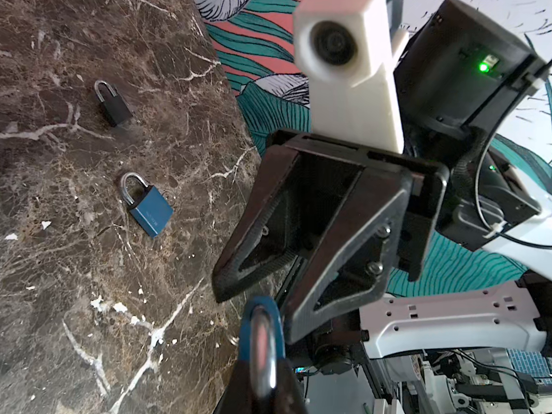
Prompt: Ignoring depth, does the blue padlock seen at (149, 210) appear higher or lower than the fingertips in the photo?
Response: Higher.

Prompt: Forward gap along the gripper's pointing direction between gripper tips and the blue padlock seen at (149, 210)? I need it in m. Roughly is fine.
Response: 0.26 m.

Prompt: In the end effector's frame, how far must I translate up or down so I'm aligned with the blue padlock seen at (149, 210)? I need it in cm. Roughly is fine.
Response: 10 cm down.

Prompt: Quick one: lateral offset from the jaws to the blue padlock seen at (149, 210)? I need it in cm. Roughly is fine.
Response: 12 cm left.

